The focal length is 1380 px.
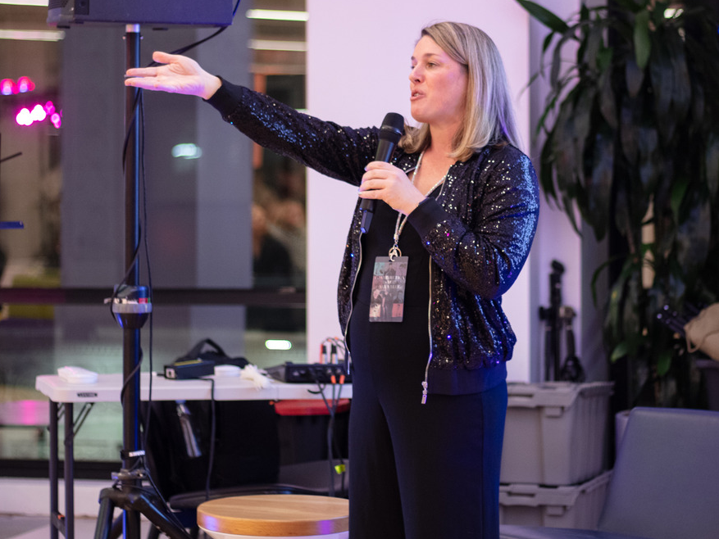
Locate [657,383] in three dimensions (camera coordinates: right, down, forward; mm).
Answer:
(1089, 419, 5021)

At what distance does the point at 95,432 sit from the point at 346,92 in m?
1.91

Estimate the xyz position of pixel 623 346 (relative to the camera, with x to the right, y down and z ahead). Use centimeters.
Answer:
(95, 28, 496)

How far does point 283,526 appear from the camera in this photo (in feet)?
10.6

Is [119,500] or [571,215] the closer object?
[119,500]

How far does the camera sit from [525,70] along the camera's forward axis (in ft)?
16.9

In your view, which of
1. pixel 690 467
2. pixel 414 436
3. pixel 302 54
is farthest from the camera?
pixel 302 54

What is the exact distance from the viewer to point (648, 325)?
5.02 metres

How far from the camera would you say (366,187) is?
2.65 meters

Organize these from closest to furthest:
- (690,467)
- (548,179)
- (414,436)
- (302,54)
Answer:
(414,436), (690,467), (548,179), (302,54)

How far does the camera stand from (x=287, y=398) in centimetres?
432

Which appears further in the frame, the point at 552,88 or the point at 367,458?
the point at 552,88

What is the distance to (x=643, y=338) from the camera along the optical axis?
5008 mm

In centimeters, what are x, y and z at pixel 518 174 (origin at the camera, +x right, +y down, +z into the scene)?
(33, -20, 283)

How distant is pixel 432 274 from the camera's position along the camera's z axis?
2.78 m

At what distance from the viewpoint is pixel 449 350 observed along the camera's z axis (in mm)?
2735

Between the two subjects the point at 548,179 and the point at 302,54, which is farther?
the point at 302,54

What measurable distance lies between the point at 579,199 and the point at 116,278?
2139 mm

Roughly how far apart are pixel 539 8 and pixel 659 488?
1.99 m

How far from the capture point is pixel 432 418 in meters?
2.75

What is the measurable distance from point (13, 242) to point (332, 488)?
280 cm

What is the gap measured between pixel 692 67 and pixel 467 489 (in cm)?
264

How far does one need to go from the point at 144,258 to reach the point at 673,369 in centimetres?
235
